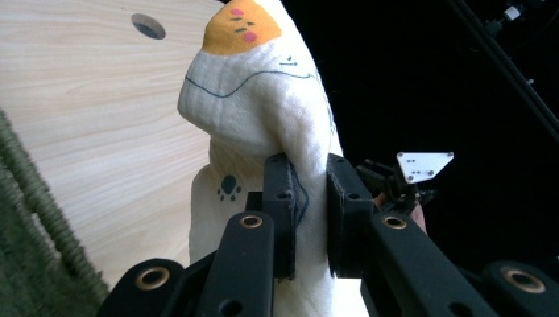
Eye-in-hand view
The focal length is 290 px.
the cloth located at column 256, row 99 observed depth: 10 centimeters
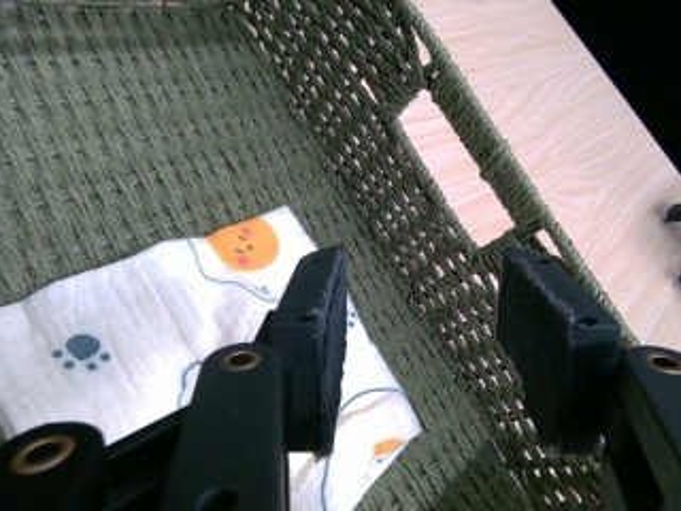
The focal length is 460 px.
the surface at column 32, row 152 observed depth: 23 centimeters
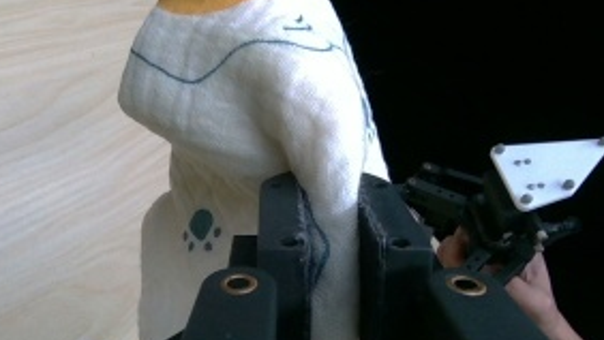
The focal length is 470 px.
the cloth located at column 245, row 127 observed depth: 10 centimeters
